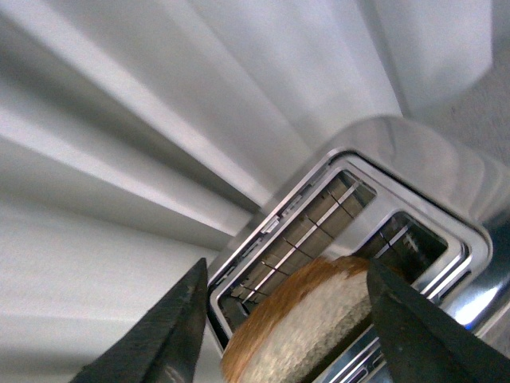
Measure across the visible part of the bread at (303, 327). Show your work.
True span ~ 4.0 cm
Opposite edges: (271, 295), (328, 352)
Apparent span = sqrt((328 - 271)**2 + (352 - 295)**2) = 81 px
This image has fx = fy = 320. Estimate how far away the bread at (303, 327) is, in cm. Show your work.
Distance from the camera = focal length * true span / apparent span = 320 * 4.0 / 81 = 15.8 cm
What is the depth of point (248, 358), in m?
0.161
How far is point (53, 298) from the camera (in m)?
0.251
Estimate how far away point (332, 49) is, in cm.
27.4
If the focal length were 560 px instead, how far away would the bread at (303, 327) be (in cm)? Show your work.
Distance from the camera = focal length * true span / apparent span = 560 * 4.0 / 81 = 27.7 cm
